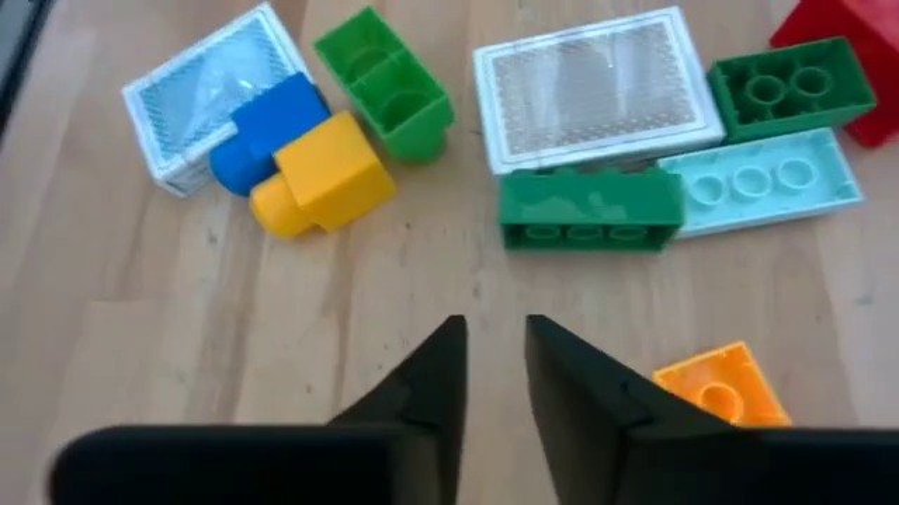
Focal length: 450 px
<question>Planning a pinch grasp on the yellow plastic brick seen at (329, 184): how wide is it (mm)? A rough figure will do.</question>
<answer>55 millimeters wide.</answer>
<question>What is the distance between the camera and the blue plastic brick seen at (776, 180) (mm)? A rough figure will do.</question>
<answer>That's 170 millimeters.</answer>
